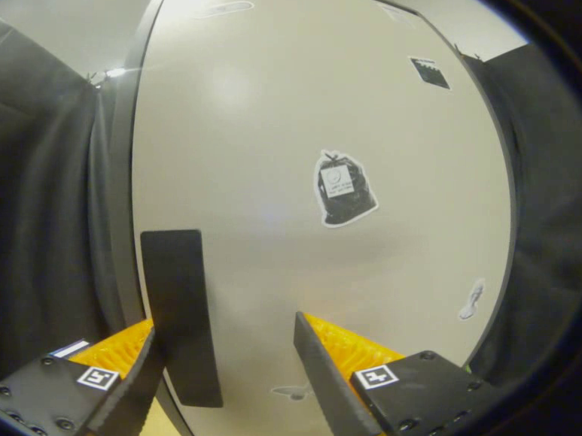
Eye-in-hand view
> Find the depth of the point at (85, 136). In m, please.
Approx. 0.709 m.
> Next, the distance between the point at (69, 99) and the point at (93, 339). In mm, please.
Approx. 1150 mm.
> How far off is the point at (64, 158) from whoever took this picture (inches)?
Approx. 23.8 in.
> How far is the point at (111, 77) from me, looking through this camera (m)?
Approx. 0.769 m.
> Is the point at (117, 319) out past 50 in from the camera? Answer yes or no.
No.
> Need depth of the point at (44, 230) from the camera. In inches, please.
Approx. 20.3 in.
